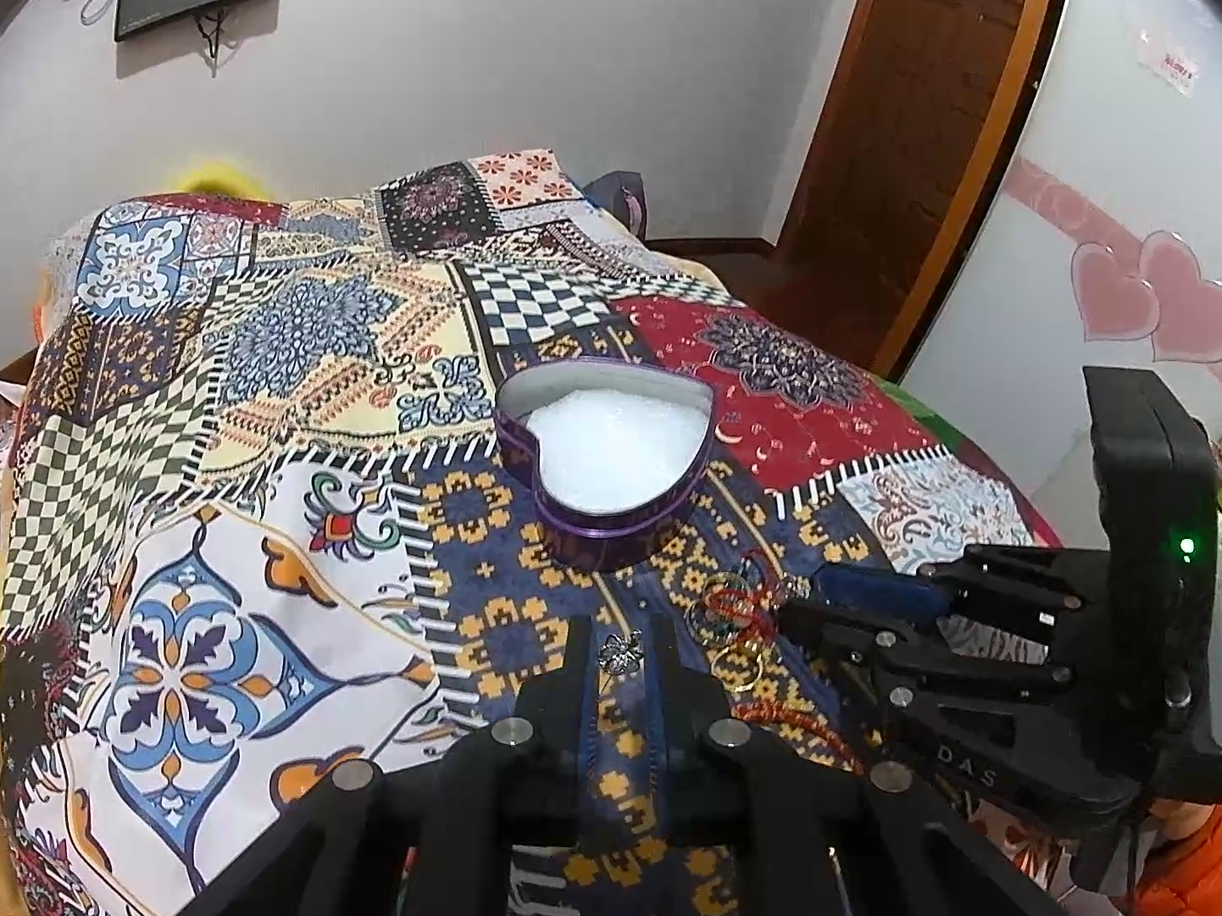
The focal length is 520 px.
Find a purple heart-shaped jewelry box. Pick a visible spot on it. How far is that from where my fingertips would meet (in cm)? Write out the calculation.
Where the fingertips would meet: pixel (624, 636), depth ≈ 13.1 cm
Purple heart-shaped jewelry box: pixel (587, 541), depth ≈ 19.4 cm
Forward = object depth - fingertip depth = 19.4 - 13.1 = 6.3 cm
Right of the fingertips ≈ -1.4 cm
Down from the fingertips ≈ -2.0 cm
Straight-line distance = √(forward² + right² + down²) = √(6.3² + (-1.4)² + (-2.0)²) = 6.8 cm
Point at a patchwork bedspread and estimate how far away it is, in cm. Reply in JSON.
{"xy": [276, 560], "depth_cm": 16.3}
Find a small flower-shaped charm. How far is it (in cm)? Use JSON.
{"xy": [620, 656], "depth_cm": 18.2}
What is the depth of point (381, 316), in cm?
28.5
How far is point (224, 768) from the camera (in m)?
0.100
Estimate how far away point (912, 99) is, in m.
1.185
